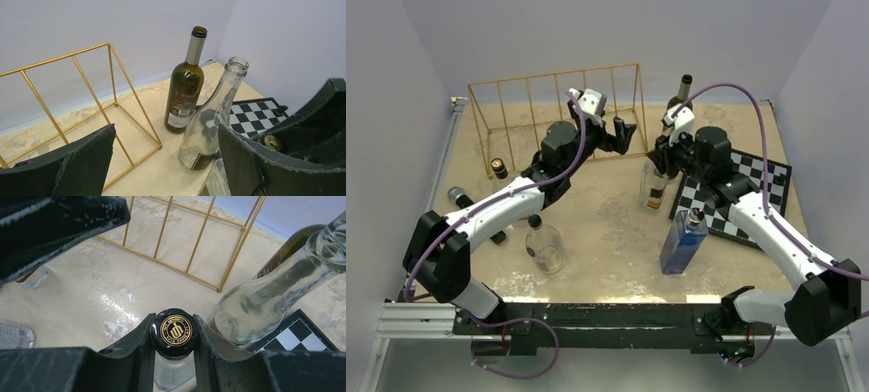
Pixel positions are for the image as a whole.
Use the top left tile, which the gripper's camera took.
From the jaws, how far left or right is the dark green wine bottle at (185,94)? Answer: Roughly 0.031 m right.
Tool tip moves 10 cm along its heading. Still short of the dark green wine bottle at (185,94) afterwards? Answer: Yes
